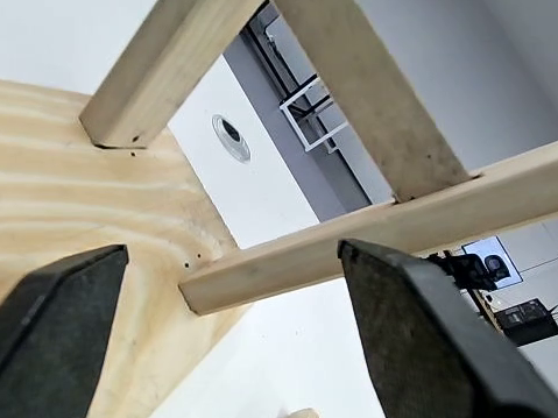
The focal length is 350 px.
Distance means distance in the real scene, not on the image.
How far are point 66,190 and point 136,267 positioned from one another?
0.04m

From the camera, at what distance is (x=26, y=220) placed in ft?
0.36

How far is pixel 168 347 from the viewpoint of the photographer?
135 millimetres

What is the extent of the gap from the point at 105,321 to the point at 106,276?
1.1 centimetres

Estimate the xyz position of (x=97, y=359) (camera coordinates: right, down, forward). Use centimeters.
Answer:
(-4.3, 3.5, 8.0)

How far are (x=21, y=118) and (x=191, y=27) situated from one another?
7.5 cm

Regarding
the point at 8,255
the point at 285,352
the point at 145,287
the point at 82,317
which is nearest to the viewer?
the point at 82,317

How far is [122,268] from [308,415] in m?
0.16

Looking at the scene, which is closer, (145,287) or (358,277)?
(358,277)

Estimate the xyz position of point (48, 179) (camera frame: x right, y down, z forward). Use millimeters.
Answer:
(-87, -11, 126)

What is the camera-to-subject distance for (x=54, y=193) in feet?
0.41

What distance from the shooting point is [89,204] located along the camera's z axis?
0.444ft

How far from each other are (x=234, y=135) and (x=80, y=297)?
319 mm

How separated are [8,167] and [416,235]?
14.5 cm

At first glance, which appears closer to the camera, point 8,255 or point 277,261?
point 8,255

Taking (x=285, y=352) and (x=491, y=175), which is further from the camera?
(x=285, y=352)

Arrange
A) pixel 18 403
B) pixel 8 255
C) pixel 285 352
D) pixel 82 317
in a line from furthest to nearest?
pixel 285 352 → pixel 8 255 → pixel 82 317 → pixel 18 403

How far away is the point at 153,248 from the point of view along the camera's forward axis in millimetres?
152

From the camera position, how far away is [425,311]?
6.3 cm

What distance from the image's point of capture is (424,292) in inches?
2.61

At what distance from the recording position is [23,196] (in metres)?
0.12

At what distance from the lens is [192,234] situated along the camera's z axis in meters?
0.18

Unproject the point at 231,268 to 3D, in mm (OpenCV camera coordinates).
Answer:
(-20, 25, 145)
